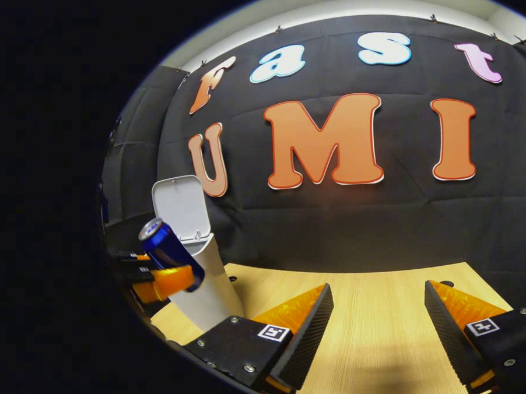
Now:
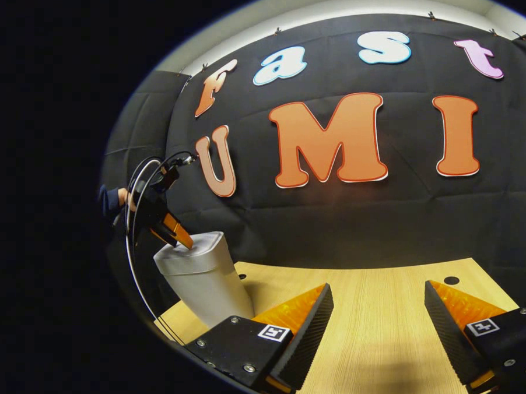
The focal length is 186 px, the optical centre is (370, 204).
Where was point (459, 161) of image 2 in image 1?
[456, 165]
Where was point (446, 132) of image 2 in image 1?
[444, 135]
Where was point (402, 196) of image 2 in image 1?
[397, 200]
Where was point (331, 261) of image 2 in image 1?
[323, 265]
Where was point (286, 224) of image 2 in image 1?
[278, 226]
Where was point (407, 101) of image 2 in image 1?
[405, 103]
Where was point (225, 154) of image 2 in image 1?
[218, 152]
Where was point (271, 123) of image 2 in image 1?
[266, 121]
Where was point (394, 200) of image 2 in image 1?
[389, 203]
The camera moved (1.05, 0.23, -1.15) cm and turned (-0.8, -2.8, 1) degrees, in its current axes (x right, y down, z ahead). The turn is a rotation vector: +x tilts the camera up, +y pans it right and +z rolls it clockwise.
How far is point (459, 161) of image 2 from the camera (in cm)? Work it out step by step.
Match in image 1: (456, 165)
Lens distortion: too large to triangulate
Depth by eye ≈ 52.3 cm
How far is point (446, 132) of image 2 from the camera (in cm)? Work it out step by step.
Match in image 1: (444, 135)
Lens distortion: too large to triangulate
Depth by eye ≈ 49.7 cm
